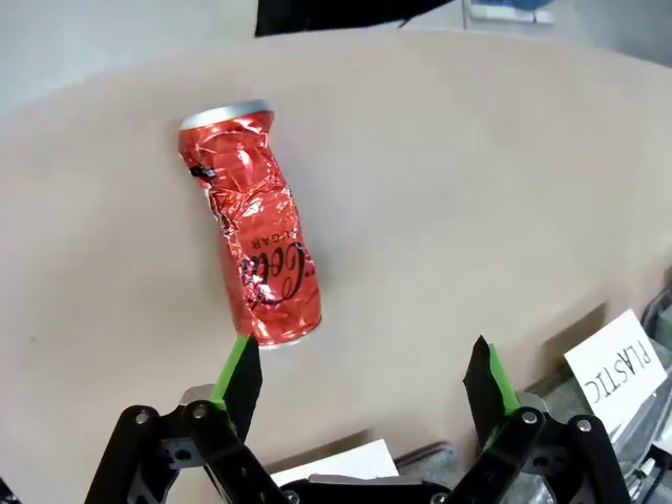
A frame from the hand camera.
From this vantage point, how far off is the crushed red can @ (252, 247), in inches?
The crushed red can @ (252, 247) sits about 7.5 in away.
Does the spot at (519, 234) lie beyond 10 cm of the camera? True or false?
True
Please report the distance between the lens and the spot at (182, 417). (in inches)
3.9 in, roughly.
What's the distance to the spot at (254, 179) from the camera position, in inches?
Approximately 7.2 in.
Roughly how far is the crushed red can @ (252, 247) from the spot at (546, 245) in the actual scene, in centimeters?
Roughly 26.7 cm.
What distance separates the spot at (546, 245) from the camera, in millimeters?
314 mm from the camera.
